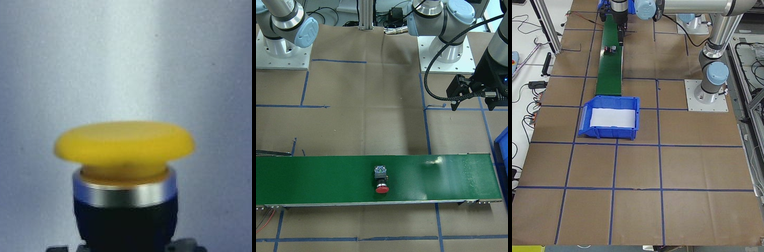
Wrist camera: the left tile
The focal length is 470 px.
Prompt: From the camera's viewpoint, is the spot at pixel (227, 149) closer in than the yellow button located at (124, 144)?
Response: no

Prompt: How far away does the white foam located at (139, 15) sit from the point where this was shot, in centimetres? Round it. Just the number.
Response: 21

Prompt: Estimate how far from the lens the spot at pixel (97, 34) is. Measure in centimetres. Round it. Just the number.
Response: 21

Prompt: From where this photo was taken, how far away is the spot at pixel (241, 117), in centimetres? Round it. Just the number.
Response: 22

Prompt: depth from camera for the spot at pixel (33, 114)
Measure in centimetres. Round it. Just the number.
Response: 21

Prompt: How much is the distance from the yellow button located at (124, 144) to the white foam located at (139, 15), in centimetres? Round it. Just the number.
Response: 10

